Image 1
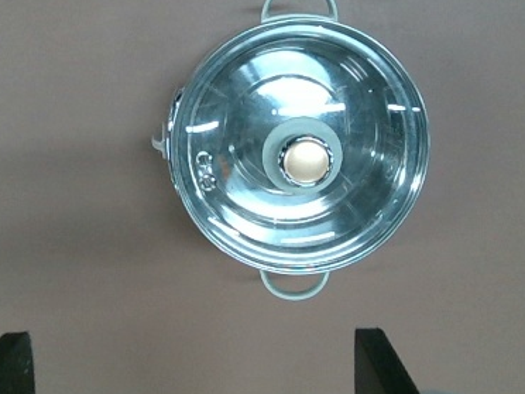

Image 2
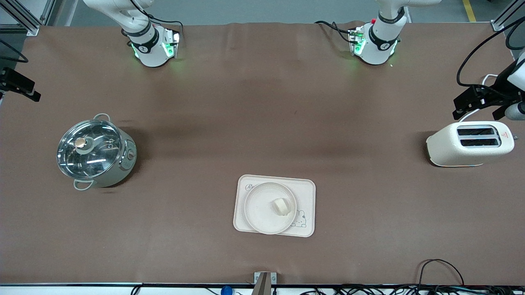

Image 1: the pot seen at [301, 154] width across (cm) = 24.3
